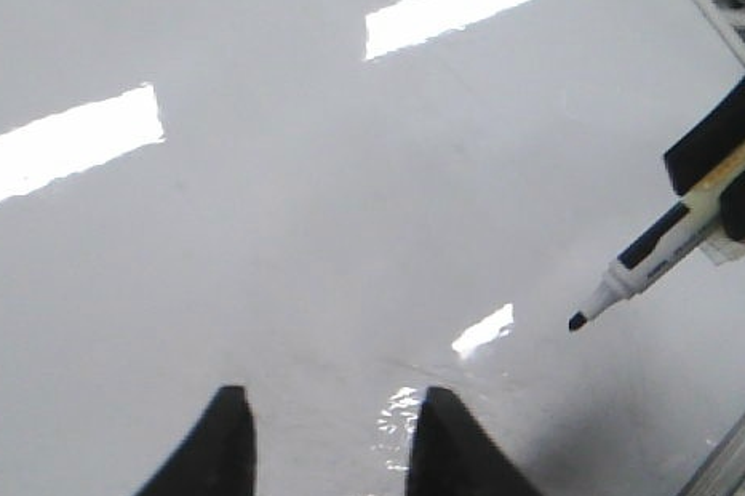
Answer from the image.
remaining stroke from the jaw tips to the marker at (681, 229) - 15.7cm
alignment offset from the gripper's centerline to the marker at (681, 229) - 12.2cm to the right, 2.8cm down
